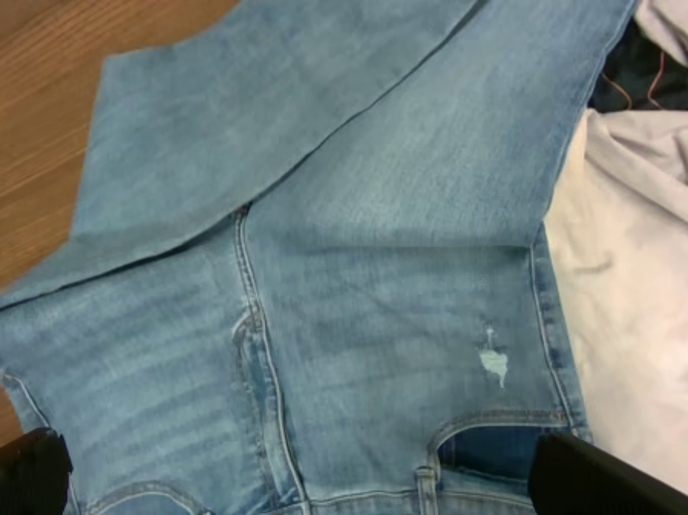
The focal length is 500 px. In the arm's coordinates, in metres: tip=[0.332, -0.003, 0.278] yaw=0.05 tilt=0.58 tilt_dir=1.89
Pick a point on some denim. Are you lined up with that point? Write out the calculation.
Denim: pixel (281, 342)
Going straight down, the gripper lands at: (366, 368)
Error right in the image ≈ -0.067 m
Error up in the image ≈ 0.018 m
Image right, in the arm's axes = (cos(yaw), sin(yaw)) = (cos(0.05), sin(0.05)) = (0.999, 0.050)
Image up, in the arm's axes = (-sin(yaw), cos(yaw)) = (-0.050, 0.999)
Move = error right · image right + error up · image up = -0.067 · (0.999, 0.050) + 0.018 · (-0.050, 0.999) = (-0.068, 0.015) m
Target = tip + move = (0.332, -0.003) + (-0.068, 0.015) = (0.264, 0.012) m
Distance to move = √((-0.068)² + 0.015²) = 0.070 m
Lined up (within 0.02 m)? 0.070 ≥ 0.02, so no
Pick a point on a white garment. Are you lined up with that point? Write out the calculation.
White garment: pixel (668, 223)
Going straight down, the gripper lands at: (366, 368)
Error right in the image ≈ 0.195 m
Error up in the image ≈ 0.096 m
Image right, in the arm's axes = (cos(yaw), sin(yaw)) = (cos(0.05), sin(0.05)) = (0.999, 0.050)
Image up, in the arm's axes = (-sin(yaw), cos(yaw)) = (-0.050, 0.999)
Move = error right · image right + error up · image up = 0.195 · (0.999, 0.050) + 0.096 · (-0.050, 0.999) = (0.190, 0.106) m
Target = tip + move = (0.332, -0.003) + (0.190, 0.106) = (0.522, 0.103) m
Distance to move = √(0.190² + 0.106²) = 0.218 m
Lined up (within 0.02 m)? 0.218 ≥ 0.02, so no
